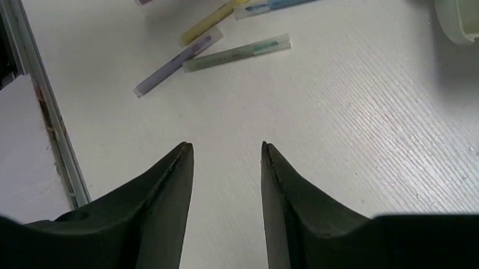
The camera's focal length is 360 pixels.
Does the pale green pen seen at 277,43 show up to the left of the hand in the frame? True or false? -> False
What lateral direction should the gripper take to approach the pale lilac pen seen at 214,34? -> Left
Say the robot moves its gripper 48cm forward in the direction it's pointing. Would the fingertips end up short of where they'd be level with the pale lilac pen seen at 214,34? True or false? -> False
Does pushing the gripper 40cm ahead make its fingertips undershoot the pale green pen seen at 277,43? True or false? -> False
